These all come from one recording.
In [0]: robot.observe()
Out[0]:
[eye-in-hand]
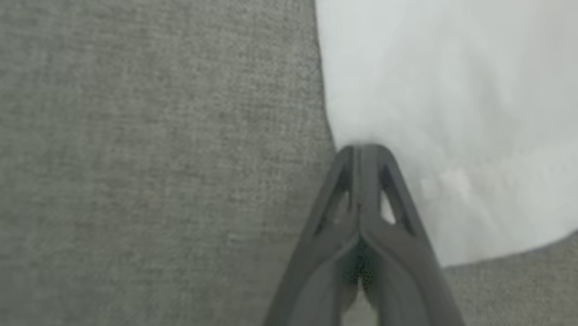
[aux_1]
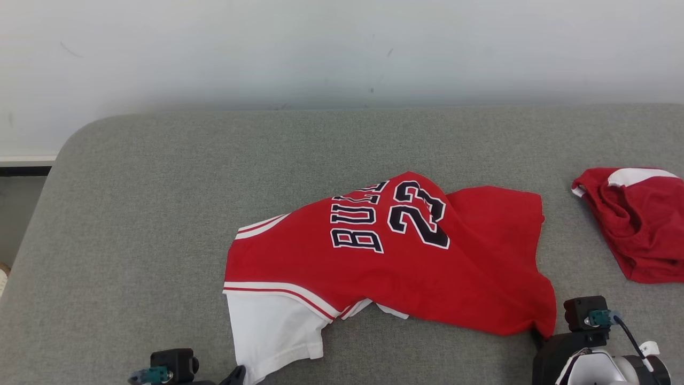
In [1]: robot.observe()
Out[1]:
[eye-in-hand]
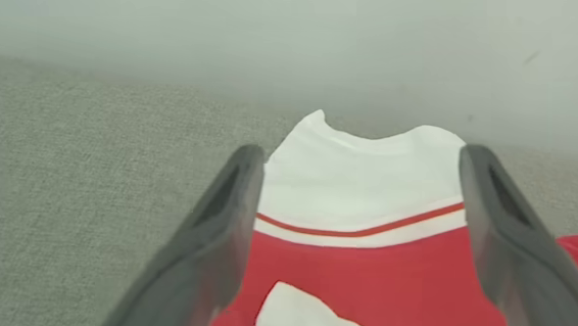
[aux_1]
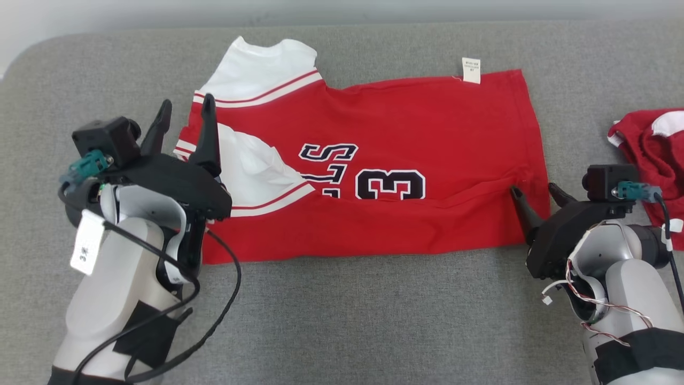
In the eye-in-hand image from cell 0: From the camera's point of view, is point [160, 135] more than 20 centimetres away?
no
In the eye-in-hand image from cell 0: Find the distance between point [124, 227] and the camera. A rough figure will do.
Point [124, 227] sits about 9 centimetres away.
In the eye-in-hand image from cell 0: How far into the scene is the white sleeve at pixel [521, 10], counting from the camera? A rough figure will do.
Around 9 centimetres.
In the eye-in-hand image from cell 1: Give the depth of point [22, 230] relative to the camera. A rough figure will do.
It's about 23 centimetres away.
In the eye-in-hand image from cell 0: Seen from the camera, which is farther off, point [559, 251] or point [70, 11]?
Point [559, 251].
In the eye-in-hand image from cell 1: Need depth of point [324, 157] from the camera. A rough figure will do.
29 centimetres, roughly.
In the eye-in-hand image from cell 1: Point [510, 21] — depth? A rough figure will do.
That's 43 centimetres.
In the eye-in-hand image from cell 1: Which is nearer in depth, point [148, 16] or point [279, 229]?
Going with point [279, 229].
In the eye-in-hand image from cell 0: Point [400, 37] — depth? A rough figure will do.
Maybe 10 centimetres.
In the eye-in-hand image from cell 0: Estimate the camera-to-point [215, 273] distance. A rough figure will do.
Roughly 10 centimetres from the viewpoint.
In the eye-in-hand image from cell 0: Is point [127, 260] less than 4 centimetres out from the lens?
no
